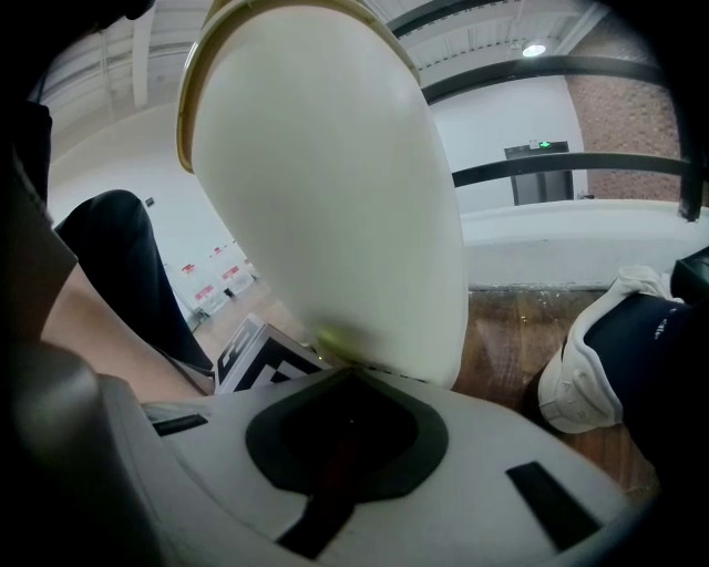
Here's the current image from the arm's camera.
What depth does the camera see pixel (x=463, y=370) at? 0.222 meters
How far away from the viewer does pixel (x=232, y=246) sit? 1.788 meters
Say the depth of pixel (x=235, y=347). 0.104 meters
Find the distance between pixel (x=214, y=265) and the camera. 1.647 meters
How far does pixel (x=235, y=347) sit from pixel (x=464, y=392)? 0.295 meters
distance from camera to pixel (x=464, y=392)? 0.198 meters
